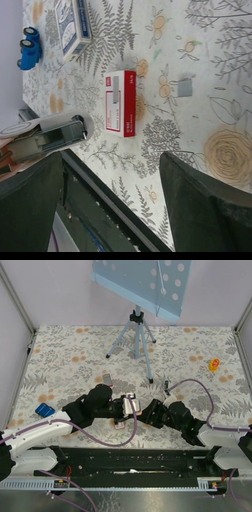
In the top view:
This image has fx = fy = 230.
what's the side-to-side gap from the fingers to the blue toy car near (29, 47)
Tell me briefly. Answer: Probably 16.2 centimetres to the left.
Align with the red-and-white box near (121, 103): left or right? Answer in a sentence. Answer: The answer is right.
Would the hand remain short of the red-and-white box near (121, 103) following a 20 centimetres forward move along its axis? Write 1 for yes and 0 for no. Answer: 0
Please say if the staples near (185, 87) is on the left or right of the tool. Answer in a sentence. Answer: For the staples near (185, 87), it's right.
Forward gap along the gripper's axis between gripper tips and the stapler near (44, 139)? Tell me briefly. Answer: 1.5 centimetres more.
